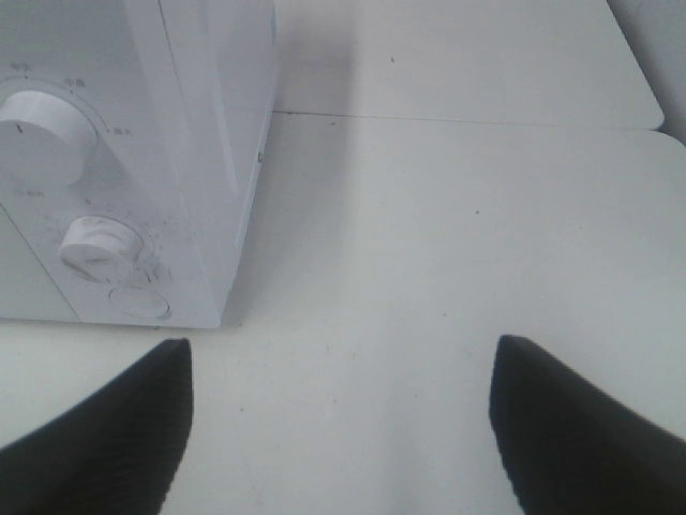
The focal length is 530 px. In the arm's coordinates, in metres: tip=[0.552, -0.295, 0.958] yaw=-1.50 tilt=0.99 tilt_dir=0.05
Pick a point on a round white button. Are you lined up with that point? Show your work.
Round white button: at (101, 249)
Where the gripper would land if lowered vertically: below the image
Error right in the image ≈ -0.112 m
Error up in the image ≈ 0.105 m
Image right, in the arm's axes = (cos(yaw), sin(yaw)) = (cos(-1.50), sin(-1.50)) = (0.071, -0.997)
Image up, in the arm's axes = (-sin(yaw), cos(yaw)) = (0.997, 0.071)
Move = error right × image right + error up × image up = -0.112 × (0.071, -0.997) + 0.105 × (0.997, 0.071) = (0.097, 0.119) m
Goal = tip + move = (0.552, -0.295) + (0.097, 0.119) = (0.649, -0.176) m
Distance to move = √(0.097² + 0.119²) = 0.154 m
Lined up (within 0.02 m)? 0.154 ≥ 0.02, so no
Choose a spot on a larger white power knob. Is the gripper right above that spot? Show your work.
Larger white power knob: at (48, 140)
Where the gripper would land if lowered vertically: below the image
Error right in the image ≈ -0.112 m
Error up in the image ≈ 0.110 m
Image right, in the arm's axes = (cos(yaw), sin(yaw)) = (cos(-1.50), sin(-1.50)) = (0.071, -0.997)
Image up, in the arm's axes = (-sin(yaw), cos(yaw)) = (0.997, 0.071)
Move = error right × image right + error up × image up = -0.112 × (0.071, -0.997) + 0.110 × (0.997, 0.071) = (0.102, 0.119) m
Goal = tip + move = (0.552, -0.295) + (0.102, 0.119) = (0.654, -0.176) m
Distance to move = √(0.102² + 0.119²) = 0.157 m
Lined up (within 0.02 m)? 0.157 ≥ 0.02, so no
